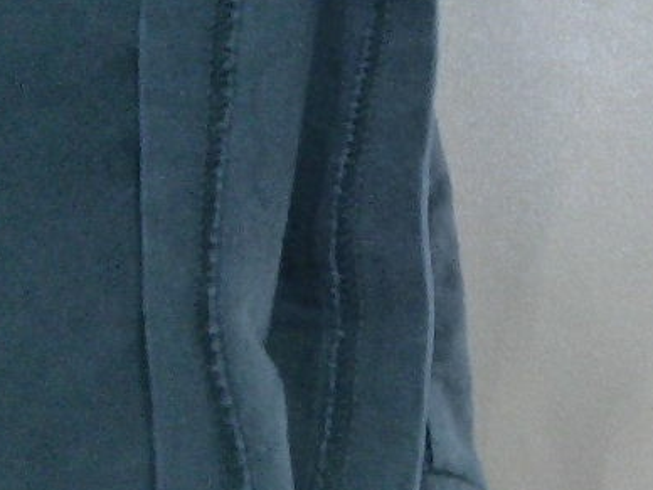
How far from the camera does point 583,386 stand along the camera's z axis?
0.183m

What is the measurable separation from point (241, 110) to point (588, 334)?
3.84 inches

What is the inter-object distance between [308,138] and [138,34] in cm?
4.5

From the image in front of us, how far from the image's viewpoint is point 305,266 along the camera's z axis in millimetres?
174

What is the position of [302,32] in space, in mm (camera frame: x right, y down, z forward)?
(-5, -48, 179)

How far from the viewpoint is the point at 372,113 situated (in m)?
0.176

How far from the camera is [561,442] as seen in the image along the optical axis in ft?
0.594

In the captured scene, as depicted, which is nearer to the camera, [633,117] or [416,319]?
[416,319]

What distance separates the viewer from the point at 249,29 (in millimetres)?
178

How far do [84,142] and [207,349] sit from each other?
2.10 inches

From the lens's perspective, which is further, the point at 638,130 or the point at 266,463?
the point at 638,130

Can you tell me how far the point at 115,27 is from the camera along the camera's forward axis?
0.180 m

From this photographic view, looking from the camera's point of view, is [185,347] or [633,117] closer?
[185,347]

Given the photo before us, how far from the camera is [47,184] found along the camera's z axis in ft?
0.575

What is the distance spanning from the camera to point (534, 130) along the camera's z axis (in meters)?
0.190

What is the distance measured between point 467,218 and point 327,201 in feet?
0.117

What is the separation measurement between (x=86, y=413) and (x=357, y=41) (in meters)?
0.102

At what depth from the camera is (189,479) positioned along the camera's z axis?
167 millimetres

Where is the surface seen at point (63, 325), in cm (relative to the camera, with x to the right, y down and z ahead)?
(-5.7, 1.8, 17.2)

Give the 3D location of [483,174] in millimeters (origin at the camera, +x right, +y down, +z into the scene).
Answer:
(38, -17, 187)

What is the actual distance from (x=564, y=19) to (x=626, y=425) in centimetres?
10.2
